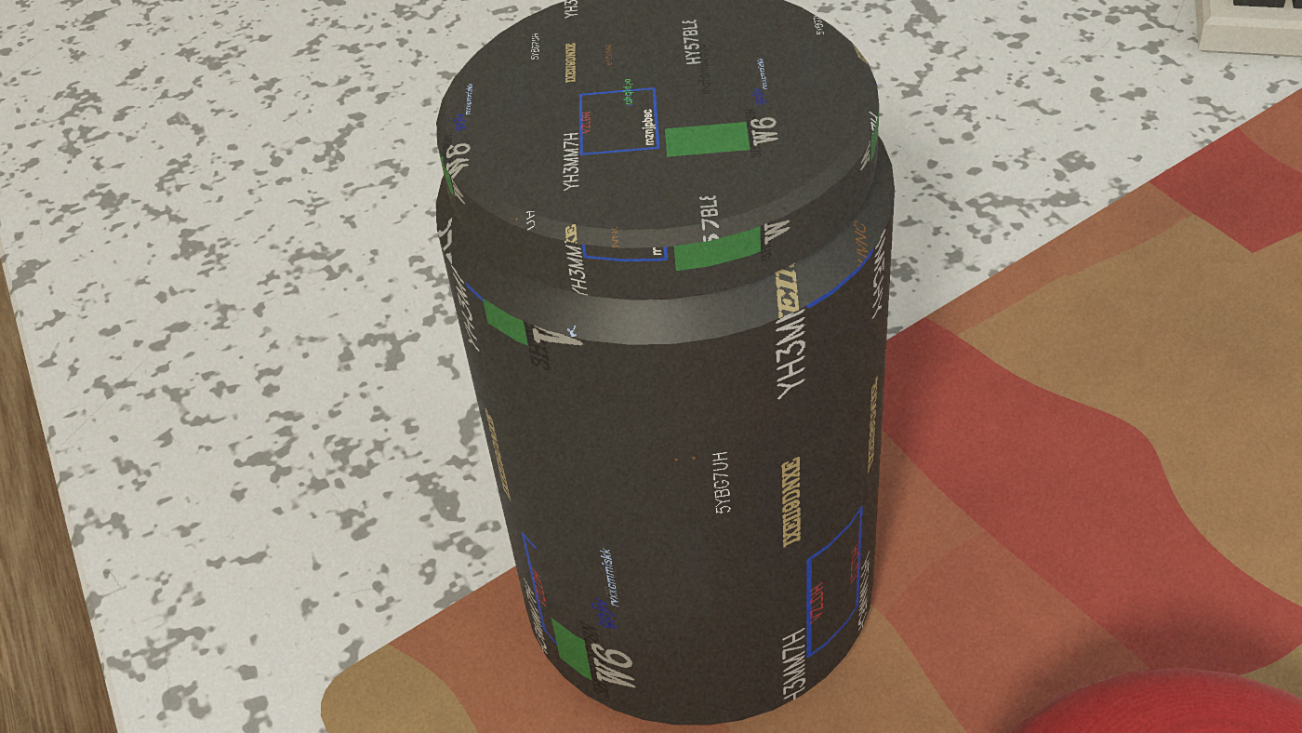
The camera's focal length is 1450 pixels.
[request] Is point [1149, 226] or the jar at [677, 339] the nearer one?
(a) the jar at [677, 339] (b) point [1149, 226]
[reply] a
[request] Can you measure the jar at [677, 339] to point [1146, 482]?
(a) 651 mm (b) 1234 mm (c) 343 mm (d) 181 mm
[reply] d
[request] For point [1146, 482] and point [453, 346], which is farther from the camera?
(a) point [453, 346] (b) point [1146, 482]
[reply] a
